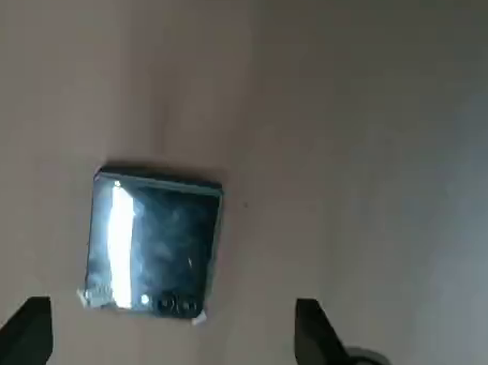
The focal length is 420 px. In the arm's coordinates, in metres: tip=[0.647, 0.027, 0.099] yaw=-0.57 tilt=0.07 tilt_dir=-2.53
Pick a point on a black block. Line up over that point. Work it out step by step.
Black block: at (153, 243)
Where the gripper would land: (189, 229)
Error right in the image ≈ -0.021 m
Error up in the image ≈ -0.009 m
Image right, in the arm's axes = (cos(yaw), sin(yaw)) = (cos(-0.57), sin(-0.57)) = (0.842, -0.540)
Image up, in the arm's axes = (-sin(yaw), cos(yaw)) = (0.540, 0.842)
Move = error right * image right + error up * image up = -0.021 * (0.842, -0.540) + (-0.009) * (0.540, 0.842) = (-0.023, 0.004) m
Goal = tip + move = (0.647, 0.027) + (-0.023, 0.004) = (0.624, 0.031) m
Length of the move = sqrt((-0.023)^2 + 0.004^2) = 0.023 m
Already lined up (within 0.02 m)? 0.023 >= 0.02, so no
